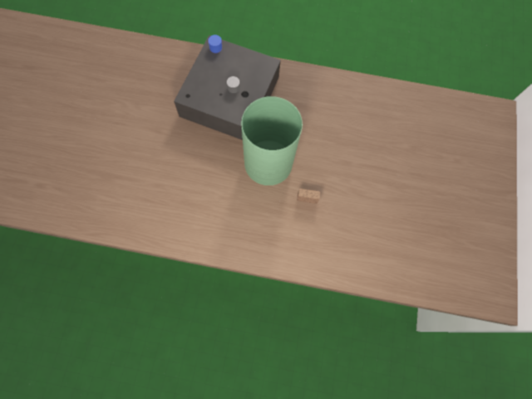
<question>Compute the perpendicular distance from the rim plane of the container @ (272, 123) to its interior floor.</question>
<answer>20.7 cm</answer>
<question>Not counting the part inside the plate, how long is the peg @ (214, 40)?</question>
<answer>2.7 cm</answer>
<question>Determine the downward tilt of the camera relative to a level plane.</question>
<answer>72°</answer>
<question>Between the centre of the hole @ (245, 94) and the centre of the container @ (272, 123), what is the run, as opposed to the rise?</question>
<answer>16.5 cm</answer>
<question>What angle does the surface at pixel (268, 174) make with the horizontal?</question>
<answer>90°</answer>
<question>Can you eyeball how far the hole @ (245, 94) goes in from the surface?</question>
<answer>1.1 cm</answer>
